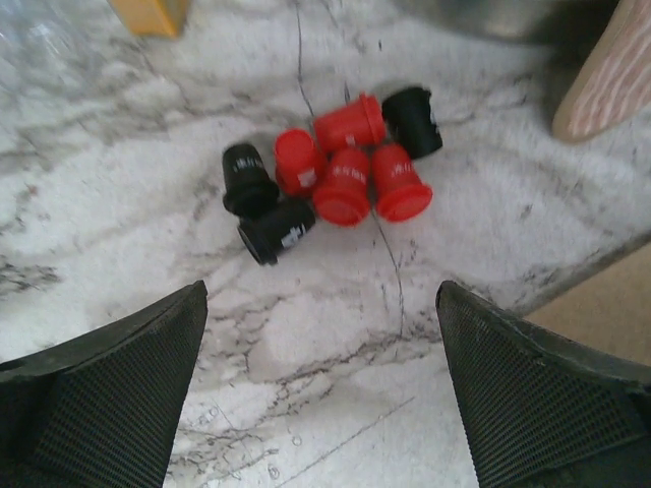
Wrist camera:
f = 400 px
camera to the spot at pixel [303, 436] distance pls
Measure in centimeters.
The spot at pixel [303, 436] appears at a camera distance of 24.0cm.
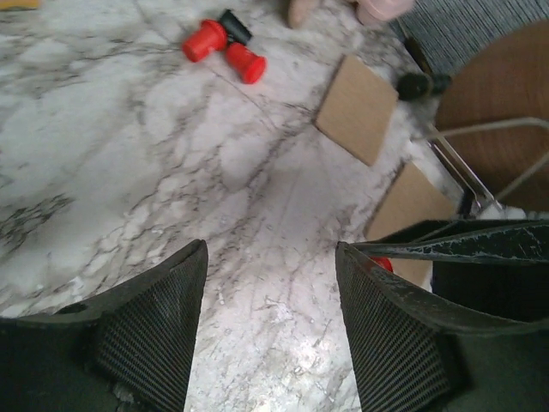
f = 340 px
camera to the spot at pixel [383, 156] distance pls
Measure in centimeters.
The spot at pixel [383, 156] appears at a camera distance of 46.7cm.
